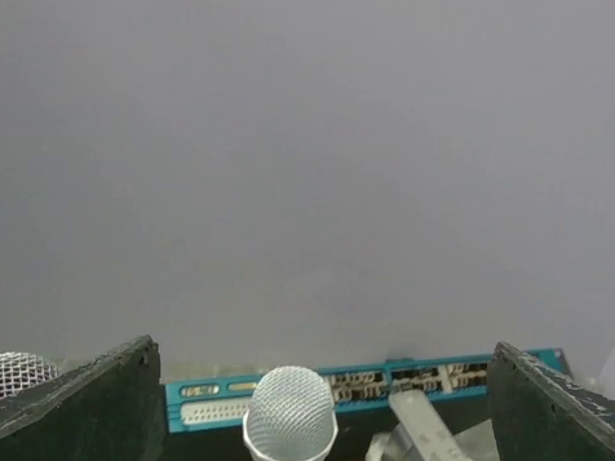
hand lateral shift for the white microphone at (288, 421) (inches; positive means left) ... +1
depth at the white microphone at (288, 421) (inches) ... 11
